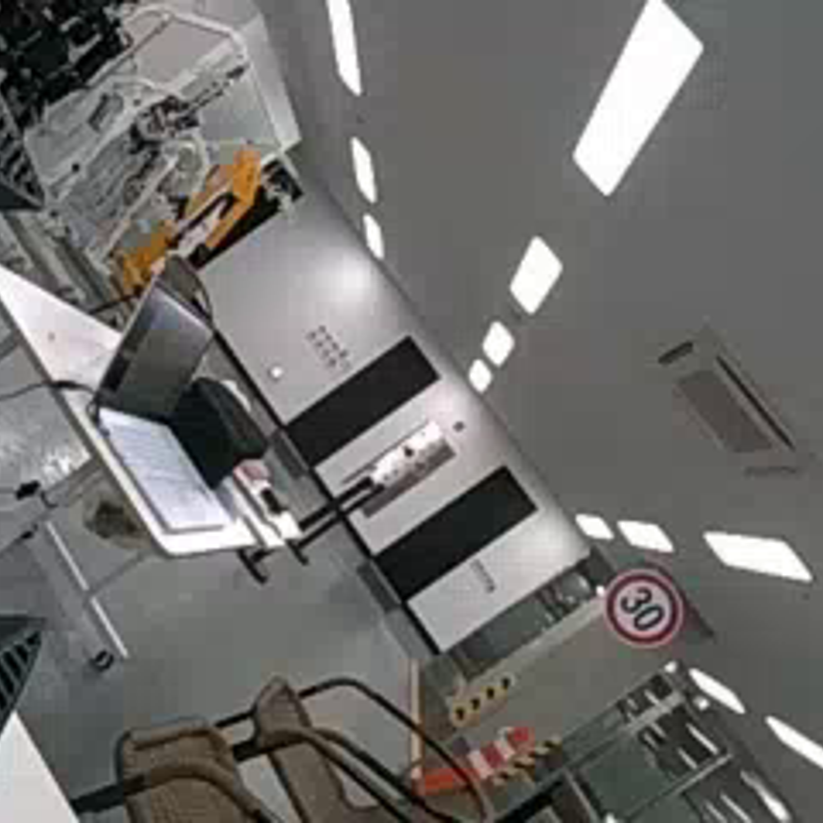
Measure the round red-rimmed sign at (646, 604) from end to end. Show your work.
True span ≈ 45.3 cm
Edges: (646, 570), (646, 646)
Span in the image = 646 - 570 = 76 px
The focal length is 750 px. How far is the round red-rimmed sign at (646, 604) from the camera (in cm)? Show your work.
Distance = focal length · true span / span in the image = 750 · 45.3 / 76 = 447.0 cm
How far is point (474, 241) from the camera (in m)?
6.180
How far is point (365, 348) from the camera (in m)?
9.547
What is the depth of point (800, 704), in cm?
621.8
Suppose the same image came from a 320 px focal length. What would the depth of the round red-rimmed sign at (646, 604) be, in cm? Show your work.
Distance = focal length · true span / span in the image = 320 · 45.3 / 76 = 190.7 cm
